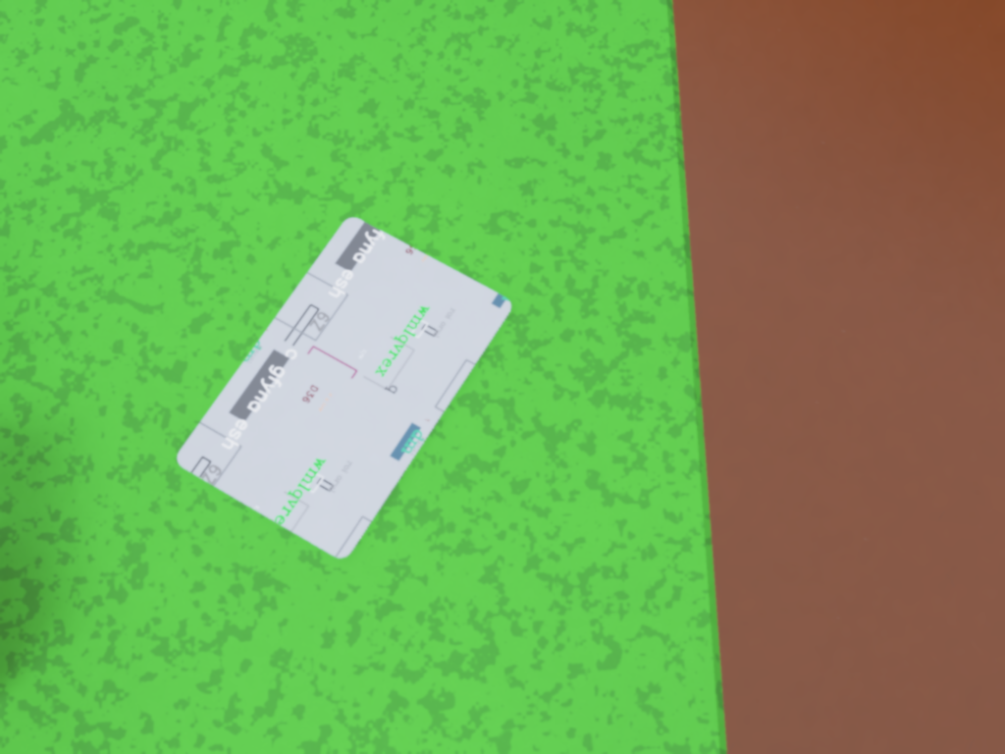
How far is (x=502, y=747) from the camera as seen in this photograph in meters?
0.432

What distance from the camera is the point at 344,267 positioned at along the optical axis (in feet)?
1.587

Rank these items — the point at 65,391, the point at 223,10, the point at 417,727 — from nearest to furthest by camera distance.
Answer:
1. the point at 417,727
2. the point at 65,391
3. the point at 223,10

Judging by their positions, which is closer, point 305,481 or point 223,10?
point 305,481

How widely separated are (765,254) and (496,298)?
3.115 feet

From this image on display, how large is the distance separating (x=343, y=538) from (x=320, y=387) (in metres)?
0.043

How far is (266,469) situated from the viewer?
18.12 inches

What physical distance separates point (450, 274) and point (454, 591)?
0.296 feet

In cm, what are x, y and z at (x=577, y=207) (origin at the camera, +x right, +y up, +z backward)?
(2.1, 4.8, -49.2)

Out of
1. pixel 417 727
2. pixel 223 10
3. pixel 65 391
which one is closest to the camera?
pixel 417 727

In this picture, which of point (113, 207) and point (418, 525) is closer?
point (418, 525)

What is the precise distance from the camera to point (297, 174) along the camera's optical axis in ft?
1.629

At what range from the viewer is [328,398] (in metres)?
0.468

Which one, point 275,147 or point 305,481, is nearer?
point 305,481

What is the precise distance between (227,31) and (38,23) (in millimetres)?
56

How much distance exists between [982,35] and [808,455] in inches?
16.42

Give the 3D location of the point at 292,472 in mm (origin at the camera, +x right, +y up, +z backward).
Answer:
(-55, -25, -460)

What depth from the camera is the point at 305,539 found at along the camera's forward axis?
45.3 cm

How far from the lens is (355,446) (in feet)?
1.518

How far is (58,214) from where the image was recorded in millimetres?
492

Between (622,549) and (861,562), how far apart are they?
2.903 ft

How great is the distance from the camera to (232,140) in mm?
501

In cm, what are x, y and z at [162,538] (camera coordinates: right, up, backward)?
(-8.8, -4.2, -45.4)
